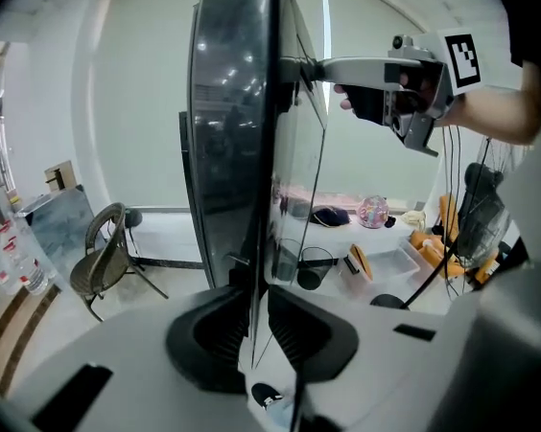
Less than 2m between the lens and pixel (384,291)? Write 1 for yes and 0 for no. 1
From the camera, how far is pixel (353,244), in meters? 1.083m
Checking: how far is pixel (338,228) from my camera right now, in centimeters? 107.4cm
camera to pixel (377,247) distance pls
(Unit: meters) 1.171m
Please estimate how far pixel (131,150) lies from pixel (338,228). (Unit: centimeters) 163.5cm
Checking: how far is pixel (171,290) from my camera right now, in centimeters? 85.5cm
